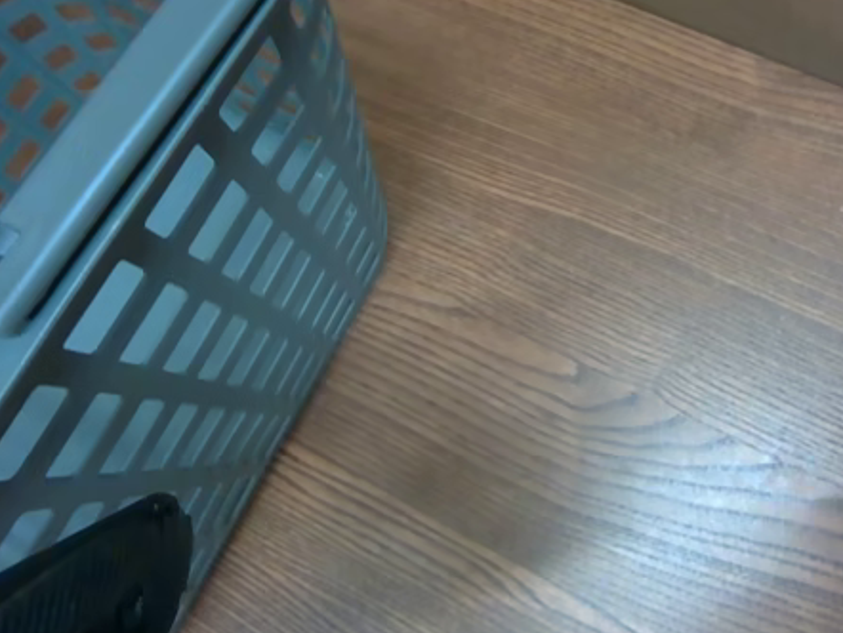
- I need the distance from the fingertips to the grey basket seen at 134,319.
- Around 0.127 metres to the grey basket seen at 134,319.
